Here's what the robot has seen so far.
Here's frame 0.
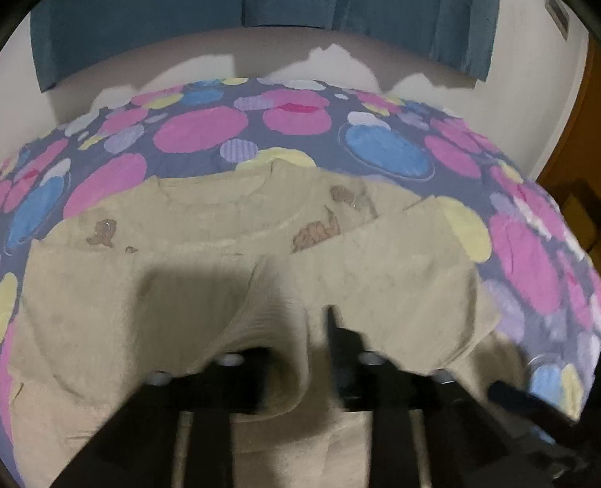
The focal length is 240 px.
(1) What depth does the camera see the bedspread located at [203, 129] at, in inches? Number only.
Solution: 12.2
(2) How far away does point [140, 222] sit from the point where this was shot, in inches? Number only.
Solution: 7.5
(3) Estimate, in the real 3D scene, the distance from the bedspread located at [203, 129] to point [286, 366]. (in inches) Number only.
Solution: 13.3
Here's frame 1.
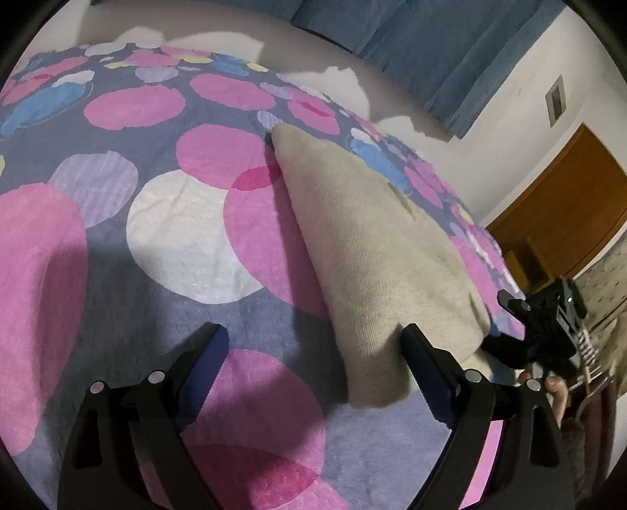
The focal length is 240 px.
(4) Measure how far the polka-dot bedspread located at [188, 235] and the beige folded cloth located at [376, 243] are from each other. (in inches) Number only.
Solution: 4.4
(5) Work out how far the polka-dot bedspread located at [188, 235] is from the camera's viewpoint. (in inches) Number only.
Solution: 5.0
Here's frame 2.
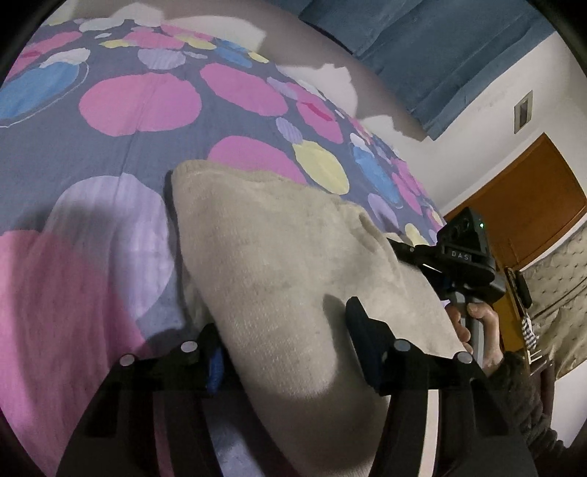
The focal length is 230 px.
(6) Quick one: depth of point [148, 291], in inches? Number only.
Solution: 3.3
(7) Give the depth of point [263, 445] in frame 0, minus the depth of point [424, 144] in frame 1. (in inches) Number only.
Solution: -32.0
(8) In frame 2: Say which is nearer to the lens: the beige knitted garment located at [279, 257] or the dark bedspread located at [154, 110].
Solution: beige knitted garment
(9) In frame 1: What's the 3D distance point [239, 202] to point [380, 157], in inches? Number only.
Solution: 14.7
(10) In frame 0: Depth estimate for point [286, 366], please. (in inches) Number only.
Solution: 3.7
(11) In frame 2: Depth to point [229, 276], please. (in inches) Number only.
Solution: 3.5
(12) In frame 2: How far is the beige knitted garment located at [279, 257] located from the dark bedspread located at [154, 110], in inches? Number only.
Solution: 6.6
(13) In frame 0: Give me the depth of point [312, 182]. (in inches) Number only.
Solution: 9.7
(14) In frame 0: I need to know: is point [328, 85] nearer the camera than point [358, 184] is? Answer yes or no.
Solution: No
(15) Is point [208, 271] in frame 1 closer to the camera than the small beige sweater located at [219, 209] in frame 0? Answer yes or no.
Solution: Yes
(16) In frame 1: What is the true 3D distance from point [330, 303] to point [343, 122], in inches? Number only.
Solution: 17.9
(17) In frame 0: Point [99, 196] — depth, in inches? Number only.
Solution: 8.3
